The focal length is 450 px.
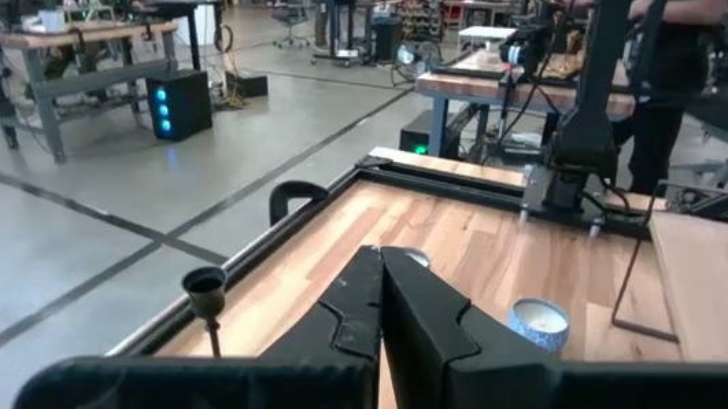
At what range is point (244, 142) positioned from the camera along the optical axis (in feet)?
12.013

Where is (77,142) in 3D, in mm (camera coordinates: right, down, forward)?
(-2360, -513, 3502)

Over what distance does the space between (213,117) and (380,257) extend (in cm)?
446.9

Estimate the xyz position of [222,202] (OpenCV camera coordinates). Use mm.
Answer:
(-876, -13, 2706)

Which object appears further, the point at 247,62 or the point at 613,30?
the point at 247,62

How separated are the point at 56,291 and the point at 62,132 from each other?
2.389m

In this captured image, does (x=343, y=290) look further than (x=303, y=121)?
No

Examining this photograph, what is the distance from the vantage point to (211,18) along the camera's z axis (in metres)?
4.703

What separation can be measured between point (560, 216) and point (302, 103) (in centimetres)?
418.3

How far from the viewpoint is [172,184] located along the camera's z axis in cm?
291.0

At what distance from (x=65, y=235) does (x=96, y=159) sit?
1.130 m

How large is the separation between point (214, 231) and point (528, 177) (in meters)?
1.912

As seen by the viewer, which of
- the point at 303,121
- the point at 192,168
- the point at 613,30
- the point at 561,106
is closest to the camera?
the point at 613,30

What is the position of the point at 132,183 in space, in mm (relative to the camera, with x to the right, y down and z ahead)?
(-1566, -143, 2907)

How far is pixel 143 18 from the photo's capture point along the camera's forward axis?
3515 mm

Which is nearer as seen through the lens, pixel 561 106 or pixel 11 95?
pixel 561 106

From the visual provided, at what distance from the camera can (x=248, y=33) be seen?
18.654ft

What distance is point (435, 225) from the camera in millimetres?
739

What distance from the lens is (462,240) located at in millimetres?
698

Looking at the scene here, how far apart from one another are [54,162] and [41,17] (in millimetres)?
1010

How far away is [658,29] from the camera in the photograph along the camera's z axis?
1635 millimetres

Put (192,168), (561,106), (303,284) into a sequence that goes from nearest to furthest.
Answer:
(303,284) → (561,106) → (192,168)

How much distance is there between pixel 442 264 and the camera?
2.108 ft
